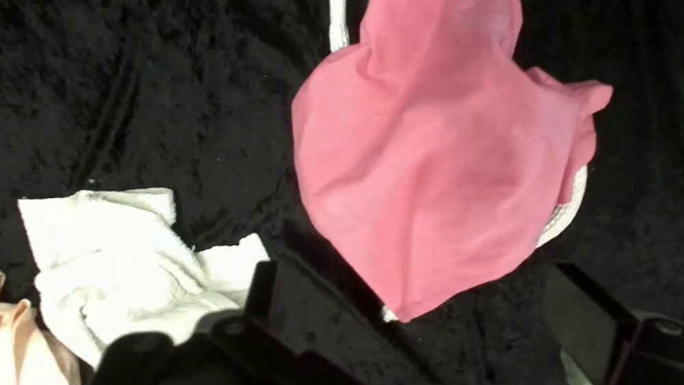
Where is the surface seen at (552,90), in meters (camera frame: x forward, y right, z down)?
(0.316, 0.129, -0.062)

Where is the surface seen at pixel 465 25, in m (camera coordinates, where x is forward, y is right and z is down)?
(0.300, 0.071, -0.097)

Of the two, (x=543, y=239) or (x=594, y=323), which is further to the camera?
(x=543, y=239)

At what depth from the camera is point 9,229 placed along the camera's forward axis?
43.8 centimetres

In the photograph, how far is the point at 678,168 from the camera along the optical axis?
358mm

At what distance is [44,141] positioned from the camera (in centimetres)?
41.3

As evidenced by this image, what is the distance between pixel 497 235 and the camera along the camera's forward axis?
321 mm

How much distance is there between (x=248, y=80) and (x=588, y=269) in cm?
29.3

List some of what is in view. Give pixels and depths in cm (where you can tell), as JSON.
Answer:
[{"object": "white rope", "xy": [338, 16]}, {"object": "pink cloth", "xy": [440, 146], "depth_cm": 29.9}]

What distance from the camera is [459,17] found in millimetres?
304

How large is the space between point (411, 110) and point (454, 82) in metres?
0.029

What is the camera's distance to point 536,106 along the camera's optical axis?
0.288 m

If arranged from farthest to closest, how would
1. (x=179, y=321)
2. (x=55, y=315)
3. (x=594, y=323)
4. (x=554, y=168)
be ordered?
(x=55, y=315), (x=179, y=321), (x=554, y=168), (x=594, y=323)

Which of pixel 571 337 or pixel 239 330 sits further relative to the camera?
pixel 571 337

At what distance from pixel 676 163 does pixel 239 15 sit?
323 millimetres

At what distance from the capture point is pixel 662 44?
1.123 feet

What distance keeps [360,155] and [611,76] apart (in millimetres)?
180

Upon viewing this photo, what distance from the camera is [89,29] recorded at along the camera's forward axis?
1.263 feet
